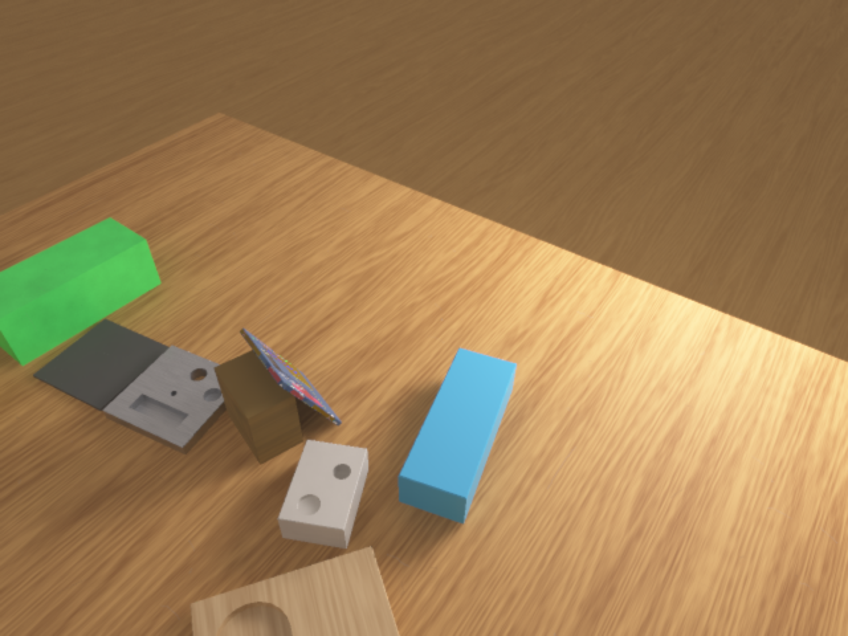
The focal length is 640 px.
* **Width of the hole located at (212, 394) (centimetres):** 1.4
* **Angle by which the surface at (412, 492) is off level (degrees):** 90
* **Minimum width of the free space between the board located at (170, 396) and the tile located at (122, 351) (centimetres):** 0.6
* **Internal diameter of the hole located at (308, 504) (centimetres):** 1.5
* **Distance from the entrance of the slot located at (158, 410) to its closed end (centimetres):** 0.7
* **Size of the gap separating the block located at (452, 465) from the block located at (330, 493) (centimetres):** 2.7
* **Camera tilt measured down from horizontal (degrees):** 43
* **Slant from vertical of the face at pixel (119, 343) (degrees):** 90
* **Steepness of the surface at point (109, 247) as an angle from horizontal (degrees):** 0
